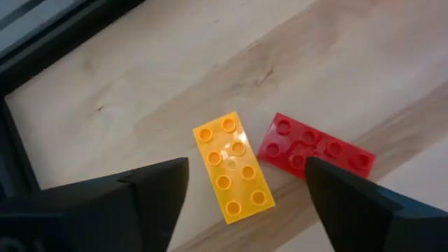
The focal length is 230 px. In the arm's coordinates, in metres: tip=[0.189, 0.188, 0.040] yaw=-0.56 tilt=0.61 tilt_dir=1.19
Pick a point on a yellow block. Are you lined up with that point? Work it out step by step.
Yellow block: at (233, 166)
Where the gripper would land if it went straight down: (249, 171)
Gap right in the image ≈ -0.010 m
Gap up in the image ≈ 0.002 m
Image right, in the arm's axes = (cos(yaw), sin(yaw)) = (cos(-0.56), sin(-0.56)) = (0.847, -0.531)
Image up, in the arm's axes = (-sin(yaw), cos(yaw)) = (0.531, 0.847)
Move = gap right × image right + gap up × image up = -0.010 × (0.847, -0.531) + 0.002 × (0.531, 0.847) = (-0.007, 0.007) m
Goal = tip + move = (0.189, 0.188) + (-0.007, 0.007) = (0.182, 0.195) m
Length of the move = √((-0.007)² + 0.007²) = 0.010 m
Lined up (within 0.02 m)? 0.010 < 0.02, so yes
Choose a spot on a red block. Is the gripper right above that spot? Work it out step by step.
Red block: at (315, 145)
Where the gripper would land if it went straight down: (249, 171)
Gap right in the image ≈ 0.042 m
Gap up in the image ≈ 0.014 m
Image right, in the arm's axes = (cos(yaw), sin(yaw)) = (cos(-0.56), sin(-0.56)) = (0.847, -0.531)
Image up, in the arm's axes = (-sin(yaw), cos(yaw)) = (0.531, 0.847)
Move = gap right × image right + gap up × image up = 0.042 × (0.847, -0.531) + 0.014 × (0.531, 0.847) = (0.043, -0.010) m
Goal = tip + move = (0.189, 0.188) + (0.043, -0.010) = (0.232, 0.178) m
Length of the move = √(0.043² + (-0.010)²) = 0.044 m
Lined up (within 0.02 m)? 0.044 ≥ 0.02, so no
